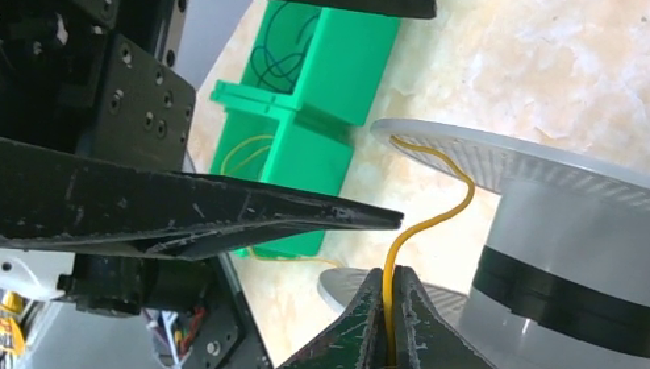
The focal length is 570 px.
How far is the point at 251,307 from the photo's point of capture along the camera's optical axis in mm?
560

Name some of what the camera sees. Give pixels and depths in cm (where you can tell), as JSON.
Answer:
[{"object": "grey spool", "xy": [588, 261], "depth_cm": 17.9}, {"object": "thin yellow cable", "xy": [428, 223]}]

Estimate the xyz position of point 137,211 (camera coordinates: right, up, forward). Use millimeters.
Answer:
(-43, -6, 141)

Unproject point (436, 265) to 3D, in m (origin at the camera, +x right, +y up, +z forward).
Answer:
(0.081, -0.058, 0.403)

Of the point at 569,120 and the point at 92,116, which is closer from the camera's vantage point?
the point at 92,116

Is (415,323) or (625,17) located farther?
(625,17)

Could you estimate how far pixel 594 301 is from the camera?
0.18 meters

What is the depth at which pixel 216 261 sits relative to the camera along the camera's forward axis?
61.8 cm

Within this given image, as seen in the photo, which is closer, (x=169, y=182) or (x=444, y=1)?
(x=169, y=182)

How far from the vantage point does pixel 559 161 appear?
14.8 centimetres

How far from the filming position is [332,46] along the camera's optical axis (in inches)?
18.05

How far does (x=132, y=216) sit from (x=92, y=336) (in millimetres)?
752

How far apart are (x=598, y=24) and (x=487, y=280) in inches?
9.26

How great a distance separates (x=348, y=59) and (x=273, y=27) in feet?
0.48

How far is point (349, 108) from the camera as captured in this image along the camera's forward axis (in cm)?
48.7

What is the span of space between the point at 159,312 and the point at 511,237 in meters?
0.56

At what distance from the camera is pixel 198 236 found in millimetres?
185

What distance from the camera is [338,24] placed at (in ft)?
1.50
